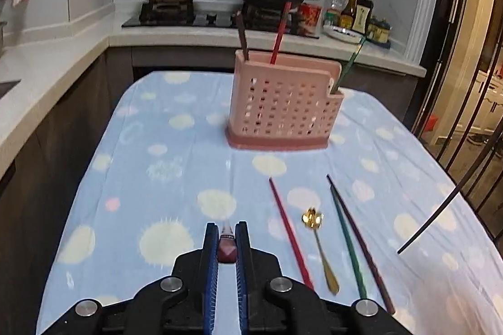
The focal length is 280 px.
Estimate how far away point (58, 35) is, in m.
0.764
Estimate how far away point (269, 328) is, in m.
0.061
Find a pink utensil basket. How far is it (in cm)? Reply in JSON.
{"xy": [284, 106], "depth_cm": 41.6}
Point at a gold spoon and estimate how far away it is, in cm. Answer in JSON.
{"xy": [312, 218], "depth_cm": 34.0}
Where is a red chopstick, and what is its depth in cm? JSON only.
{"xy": [287, 224], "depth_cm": 33.5}
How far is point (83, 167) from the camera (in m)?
0.710
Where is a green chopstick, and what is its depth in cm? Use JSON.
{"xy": [344, 226], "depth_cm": 33.9}
